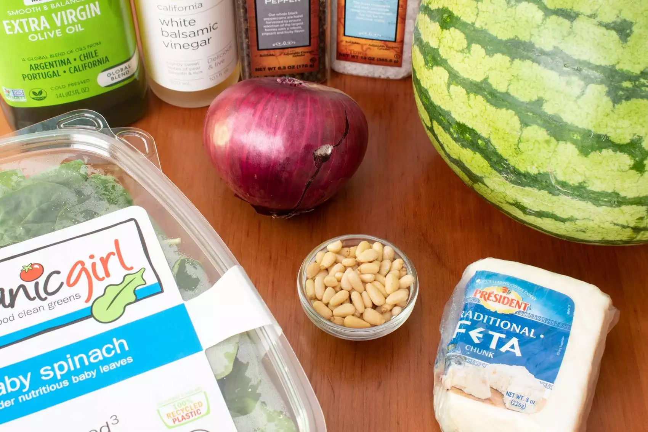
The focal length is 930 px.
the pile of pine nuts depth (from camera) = 0.504 m
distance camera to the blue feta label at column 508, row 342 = 0.470 m
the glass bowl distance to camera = 0.487 m
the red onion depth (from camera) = 0.515 m
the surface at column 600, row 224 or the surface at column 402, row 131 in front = The surface at column 600, row 224
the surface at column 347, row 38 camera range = 0.644 m
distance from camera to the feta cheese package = 0.466 m
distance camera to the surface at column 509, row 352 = 0.467 m
